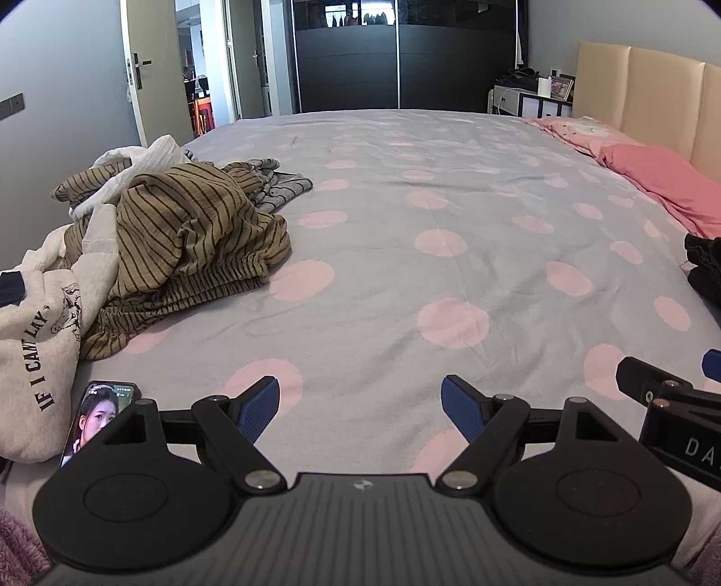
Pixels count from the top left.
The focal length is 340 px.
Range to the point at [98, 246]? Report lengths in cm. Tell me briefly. The estimated depth of the point at [98, 246] from the camera is 32.2 cm.
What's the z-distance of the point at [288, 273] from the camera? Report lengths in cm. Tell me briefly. The point at [288, 273] has a depth from the camera of 38.3 cm.
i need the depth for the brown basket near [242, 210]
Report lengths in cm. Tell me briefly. I don't see the brown basket anywhere in the frame.
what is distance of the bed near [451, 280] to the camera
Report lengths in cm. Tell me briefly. From the lens, the bed near [451, 280] is about 36.8 cm away.
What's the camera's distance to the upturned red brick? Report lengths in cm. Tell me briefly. I can't spot any upturned red brick.
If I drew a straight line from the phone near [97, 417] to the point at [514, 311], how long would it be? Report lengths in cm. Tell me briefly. The 3D distance between the phone near [97, 417] and the point at [514, 311] comes to 42.2 cm.
